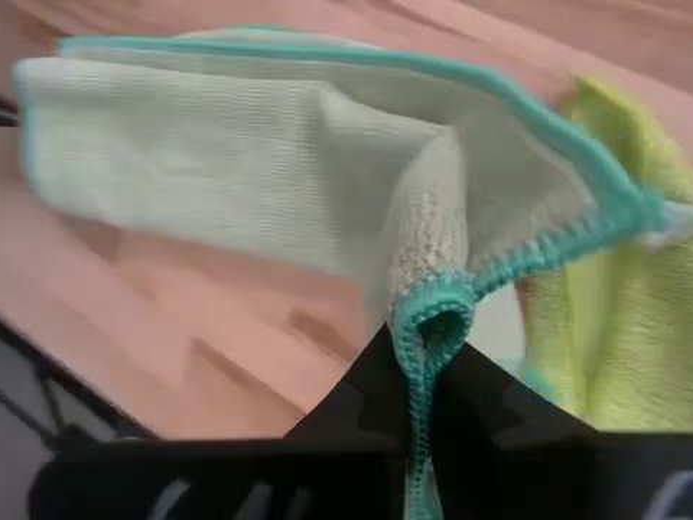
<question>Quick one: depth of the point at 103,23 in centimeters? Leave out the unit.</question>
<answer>27.3</answer>
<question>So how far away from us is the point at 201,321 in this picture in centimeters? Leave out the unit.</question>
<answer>29.1</answer>
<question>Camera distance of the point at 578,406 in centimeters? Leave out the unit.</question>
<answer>19.2</answer>
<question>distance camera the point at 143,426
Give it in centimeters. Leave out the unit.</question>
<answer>33.9</answer>
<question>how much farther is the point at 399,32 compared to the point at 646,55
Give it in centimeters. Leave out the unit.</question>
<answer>3.7</answer>
